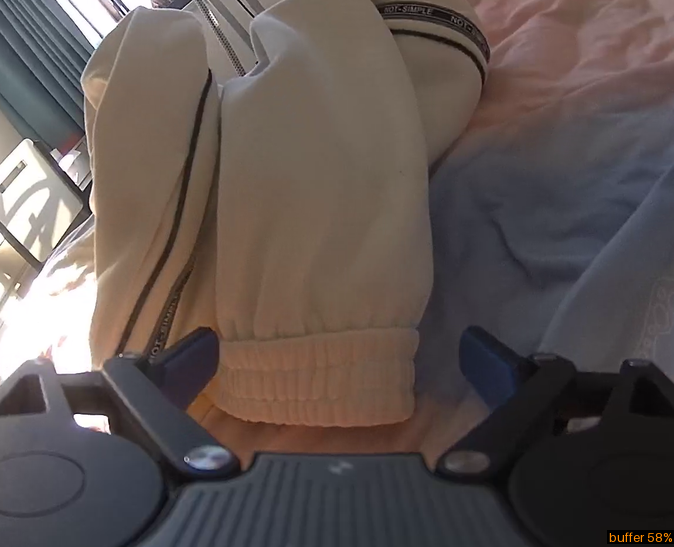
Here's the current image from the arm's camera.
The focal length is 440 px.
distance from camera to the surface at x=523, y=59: 28.7 centimetres.
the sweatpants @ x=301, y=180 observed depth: 19.0 centimetres.
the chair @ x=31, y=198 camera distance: 120.9 centimetres.
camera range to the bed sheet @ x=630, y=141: 19.5 centimetres.
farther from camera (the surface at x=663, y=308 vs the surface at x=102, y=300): The surface at x=102, y=300.
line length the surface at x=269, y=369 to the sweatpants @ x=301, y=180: 8.3 centimetres.
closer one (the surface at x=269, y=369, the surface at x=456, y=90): The surface at x=269, y=369.
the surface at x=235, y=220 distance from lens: 19.3 centimetres.
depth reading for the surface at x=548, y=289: 18.1 centimetres.
